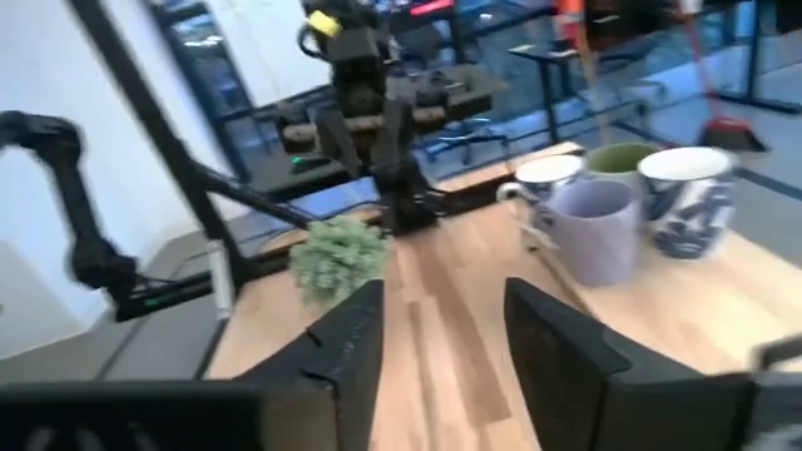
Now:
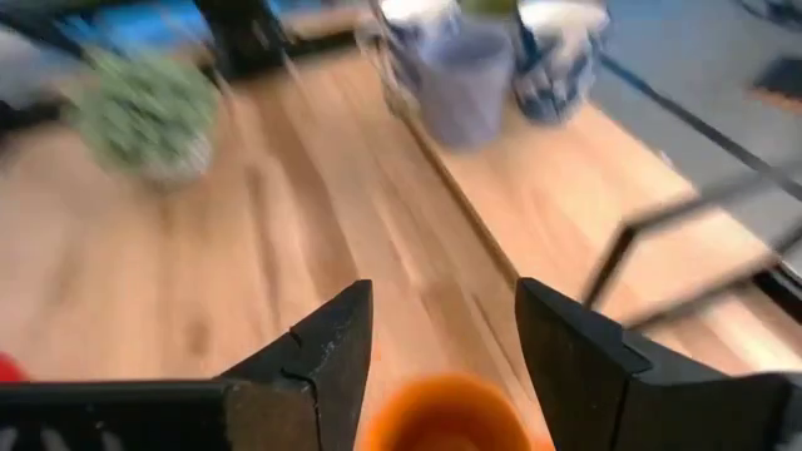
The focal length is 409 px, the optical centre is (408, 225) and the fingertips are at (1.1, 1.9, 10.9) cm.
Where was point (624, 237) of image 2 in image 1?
[764, 360]
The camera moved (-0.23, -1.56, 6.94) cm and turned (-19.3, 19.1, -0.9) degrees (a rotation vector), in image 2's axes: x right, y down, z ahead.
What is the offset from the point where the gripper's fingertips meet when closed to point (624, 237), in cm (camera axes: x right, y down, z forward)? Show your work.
Same point in image 1: (764, 360)
Lens distortion: small
Corrected for the turn = (764, 360) rotated by (19.3, -19.1, 0.9) degrees = (562, 209)
Parallax in x = 562 - 624 = -62 px
Pixels from centre = 562 - 408 = 154 px
Depth = (focal length * move right - pixels from centre * move ahead) / parallax = (409 * (-0.23) - 154 * 6.94) / (-62) = (-94.07 - 1068.76) / (-62) = -1162.83 / (-62) = 18.8 cm
Right of the camera = (x - centre x) * depth / focal length = (624 - 408) * 18.8 / 409 = 9.9 cm
Down from the camera = (y - centre y) * depth / focal length = (237 - 225) * 18.8 / 409 = 0.6 cm
Offset = (right, down, depth) - fingertips = (9.9, 0.6, 18.8) - (1.1, 1.9, 10.9) = (8.8, -1.3, 7.9) cm
If I closed now, would that point be between the fingertips? no
